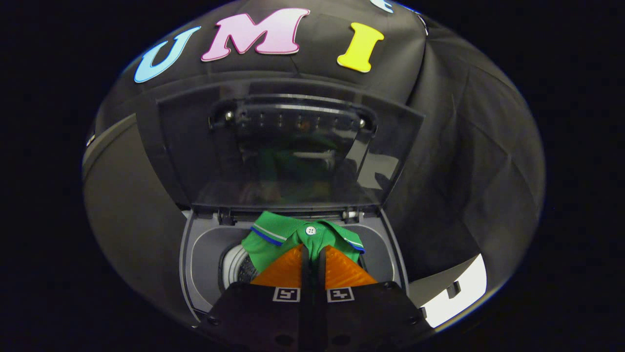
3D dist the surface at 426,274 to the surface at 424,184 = 54 cm
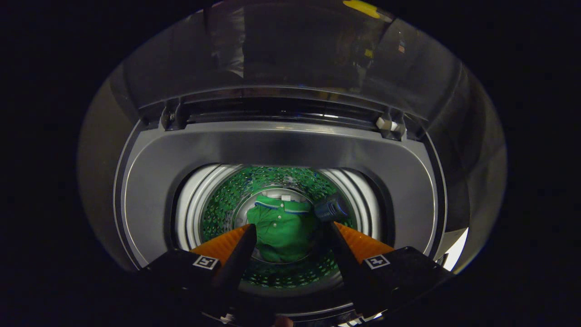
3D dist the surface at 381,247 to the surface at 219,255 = 12 cm
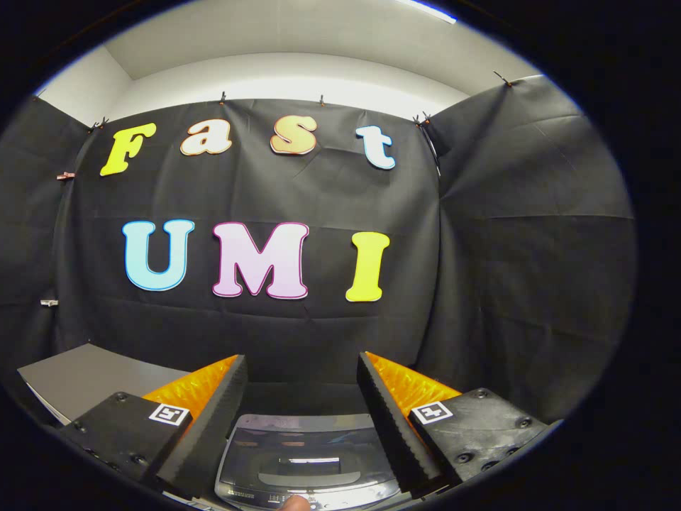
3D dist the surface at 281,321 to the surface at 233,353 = 25 cm
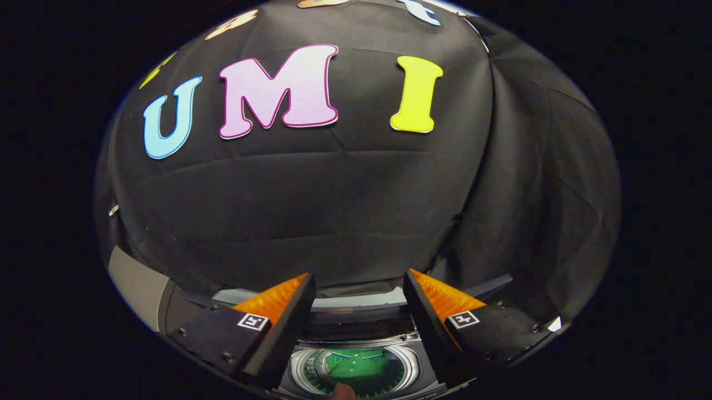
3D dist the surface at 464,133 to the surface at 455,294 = 62 cm
